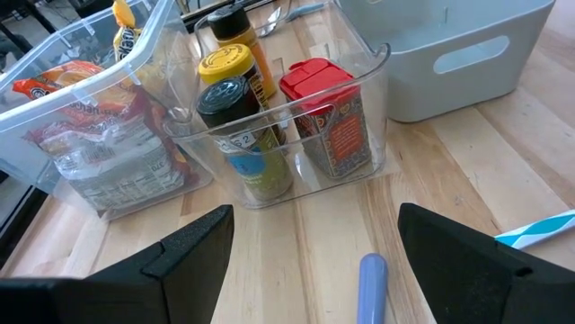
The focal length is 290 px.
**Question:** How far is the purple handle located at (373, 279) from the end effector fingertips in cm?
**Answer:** 11.5 centimeters

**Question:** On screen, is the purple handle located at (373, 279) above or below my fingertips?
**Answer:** below

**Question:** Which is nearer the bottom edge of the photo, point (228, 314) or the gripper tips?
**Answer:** point (228, 314)

